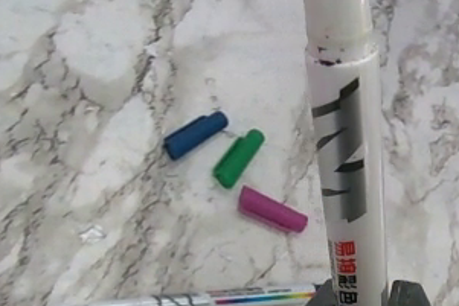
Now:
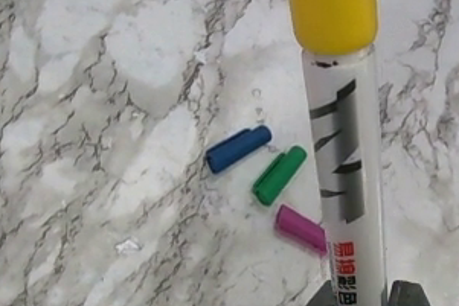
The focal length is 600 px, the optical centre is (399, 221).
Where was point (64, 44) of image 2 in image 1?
[12, 45]
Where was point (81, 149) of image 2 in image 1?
[37, 144]
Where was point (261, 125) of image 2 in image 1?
[217, 112]
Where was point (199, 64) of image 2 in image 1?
[150, 57]
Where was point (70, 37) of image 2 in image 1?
[18, 37]
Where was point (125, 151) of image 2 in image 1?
[82, 144]
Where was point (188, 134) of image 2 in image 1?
[144, 124]
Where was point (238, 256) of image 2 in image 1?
[204, 238]
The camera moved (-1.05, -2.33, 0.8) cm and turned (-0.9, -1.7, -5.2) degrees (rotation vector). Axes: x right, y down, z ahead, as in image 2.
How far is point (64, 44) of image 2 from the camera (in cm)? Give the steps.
Match in image 1: (12, 45)
Lens distortion: too large to triangulate
Depth by eye ≈ 30.5 cm
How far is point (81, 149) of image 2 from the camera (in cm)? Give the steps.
Match in image 1: (37, 144)
Lens distortion: too large to triangulate
Depth by eye ≈ 29.3 cm
